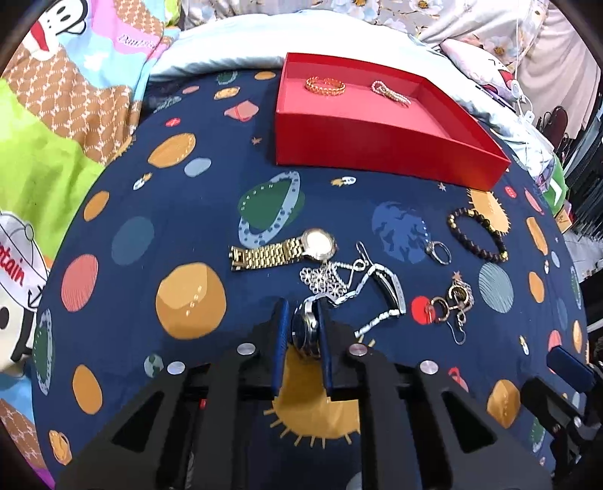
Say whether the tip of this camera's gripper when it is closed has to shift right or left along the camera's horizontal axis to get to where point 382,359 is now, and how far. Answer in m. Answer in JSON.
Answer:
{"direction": "right", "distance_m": 0.028}

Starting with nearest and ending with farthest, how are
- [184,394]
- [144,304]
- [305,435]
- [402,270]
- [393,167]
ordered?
[184,394]
[305,435]
[144,304]
[402,270]
[393,167]

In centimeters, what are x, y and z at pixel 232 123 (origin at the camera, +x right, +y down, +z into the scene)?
(-7.5, -13.0, 21.8)

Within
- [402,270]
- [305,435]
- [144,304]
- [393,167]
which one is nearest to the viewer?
[305,435]

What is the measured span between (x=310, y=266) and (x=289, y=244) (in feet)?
0.06

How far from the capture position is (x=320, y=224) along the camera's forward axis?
0.514 ft

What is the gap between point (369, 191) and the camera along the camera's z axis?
17.6 centimetres

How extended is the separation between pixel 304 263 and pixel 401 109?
286 mm

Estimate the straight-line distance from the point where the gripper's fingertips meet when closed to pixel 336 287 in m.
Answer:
0.02

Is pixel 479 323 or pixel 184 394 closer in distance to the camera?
pixel 184 394

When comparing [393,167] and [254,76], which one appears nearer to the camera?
[393,167]

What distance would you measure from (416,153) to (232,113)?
204 mm

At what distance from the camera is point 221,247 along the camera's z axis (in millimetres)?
142

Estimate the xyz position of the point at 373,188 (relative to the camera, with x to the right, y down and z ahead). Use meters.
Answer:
(0.058, -0.046, 0.179)

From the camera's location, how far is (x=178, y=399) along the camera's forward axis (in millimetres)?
49

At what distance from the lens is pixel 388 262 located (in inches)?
5.77

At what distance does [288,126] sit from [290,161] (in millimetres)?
34

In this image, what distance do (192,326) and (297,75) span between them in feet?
1.19

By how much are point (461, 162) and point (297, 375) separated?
0.22 metres

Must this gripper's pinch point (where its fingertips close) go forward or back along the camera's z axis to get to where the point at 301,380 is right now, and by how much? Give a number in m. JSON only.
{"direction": "back", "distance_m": 0.024}

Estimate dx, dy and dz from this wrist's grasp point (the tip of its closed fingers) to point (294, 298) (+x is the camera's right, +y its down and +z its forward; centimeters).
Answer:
(-0.4, -0.4, -0.1)

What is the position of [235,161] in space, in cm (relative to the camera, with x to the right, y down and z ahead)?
(-5.7, -7.1, 18.4)

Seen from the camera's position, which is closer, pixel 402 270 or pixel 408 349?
pixel 408 349

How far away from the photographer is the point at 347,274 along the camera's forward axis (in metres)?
0.14

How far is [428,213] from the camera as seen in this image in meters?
0.17

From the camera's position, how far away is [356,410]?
98 mm

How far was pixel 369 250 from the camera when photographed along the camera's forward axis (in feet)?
0.49
